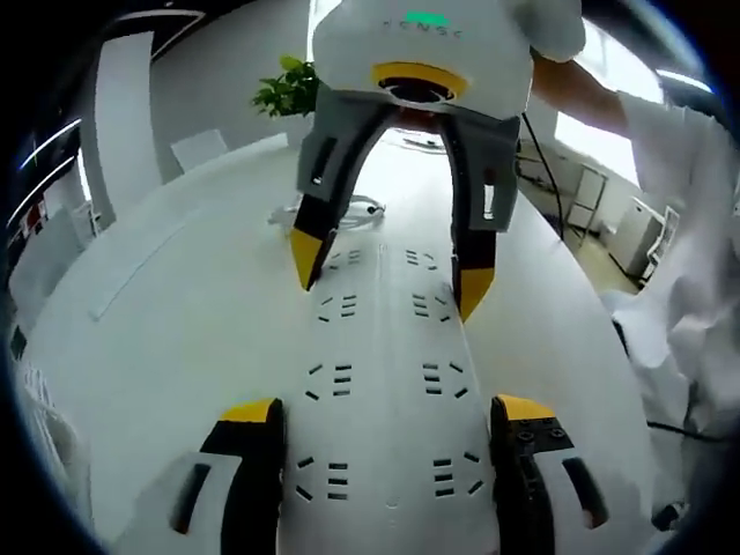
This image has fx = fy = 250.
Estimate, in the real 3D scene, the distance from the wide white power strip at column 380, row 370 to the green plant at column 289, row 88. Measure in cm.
Roughly 87.5 centimeters.
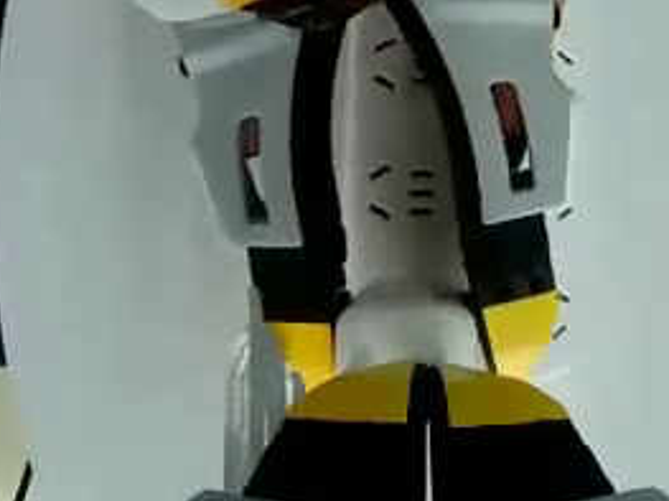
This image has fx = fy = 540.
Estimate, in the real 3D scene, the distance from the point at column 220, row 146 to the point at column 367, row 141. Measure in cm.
Roughly 6.0 centimeters.
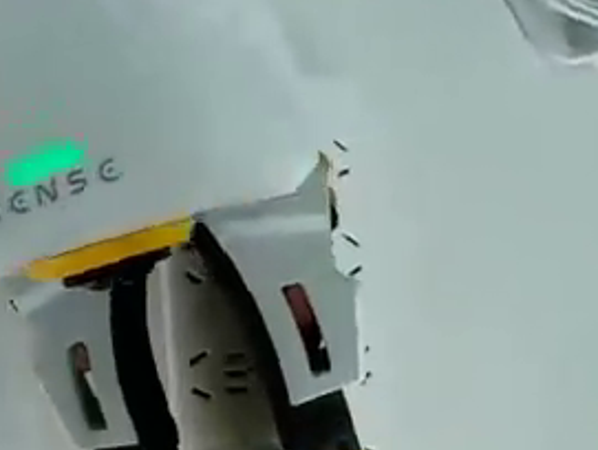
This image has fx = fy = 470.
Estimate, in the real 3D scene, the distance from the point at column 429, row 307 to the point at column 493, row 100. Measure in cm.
Roughly 15.1 centimeters.
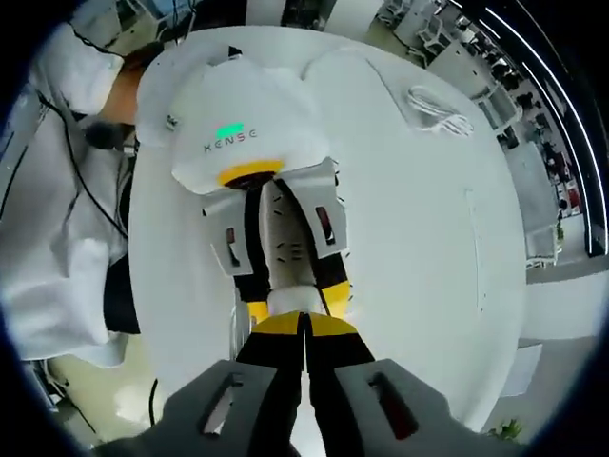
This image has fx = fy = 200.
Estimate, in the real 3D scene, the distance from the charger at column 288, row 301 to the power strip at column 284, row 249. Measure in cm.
Roughly 6.0 centimeters.
